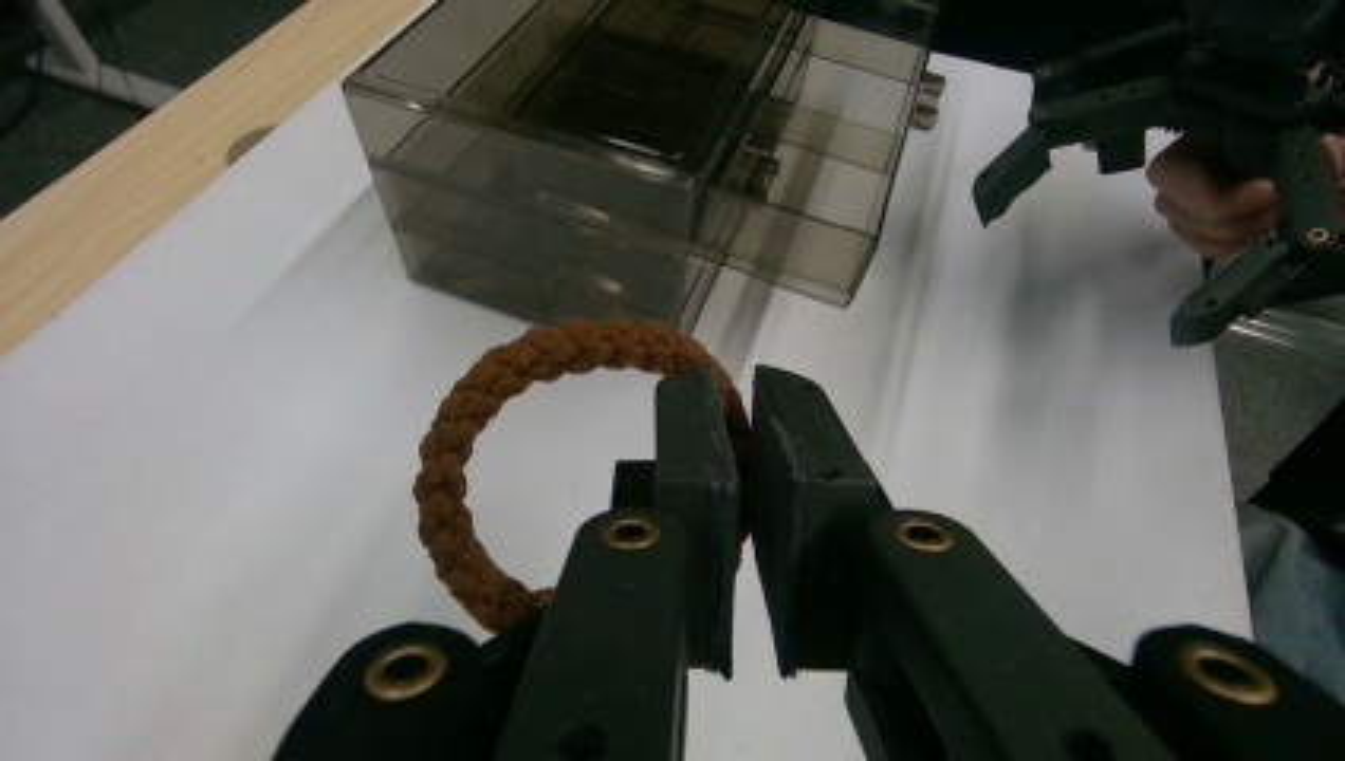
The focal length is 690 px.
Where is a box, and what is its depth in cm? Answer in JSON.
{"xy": [623, 147], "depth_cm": 22.8}
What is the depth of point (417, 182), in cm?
26.6
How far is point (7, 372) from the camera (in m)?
0.280
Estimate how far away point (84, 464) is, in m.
0.261
